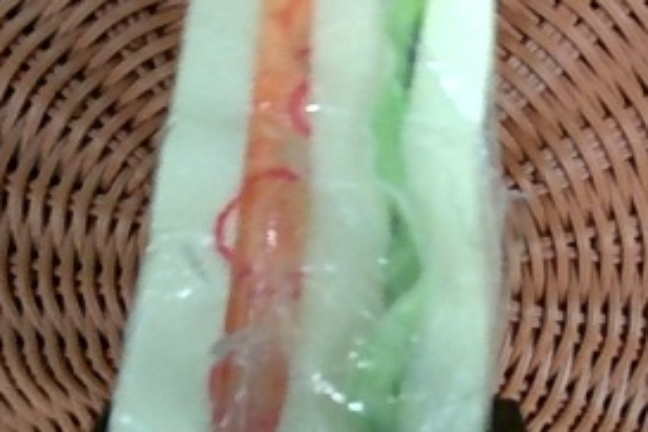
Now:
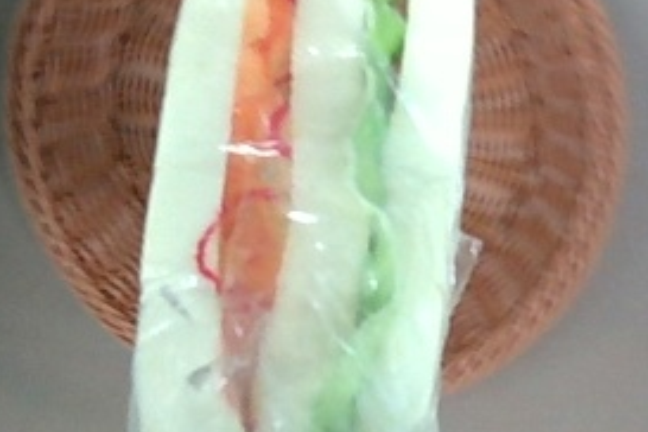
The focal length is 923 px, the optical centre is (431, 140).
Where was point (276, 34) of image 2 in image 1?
moved
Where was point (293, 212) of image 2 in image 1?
moved
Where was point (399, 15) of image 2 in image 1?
moved
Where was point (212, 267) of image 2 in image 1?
moved
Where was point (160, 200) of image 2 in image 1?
moved
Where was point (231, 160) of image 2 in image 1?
moved
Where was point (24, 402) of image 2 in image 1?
out of view
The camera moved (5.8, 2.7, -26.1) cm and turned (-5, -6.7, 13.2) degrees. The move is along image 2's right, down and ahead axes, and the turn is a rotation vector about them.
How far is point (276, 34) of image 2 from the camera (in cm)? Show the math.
In image 1: it moved, so can't triangulate
Estimated depth: about 13.6 cm
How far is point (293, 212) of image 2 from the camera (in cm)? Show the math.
In image 1: it moved, so can't triangulate
Estimated depth: about 12.5 cm
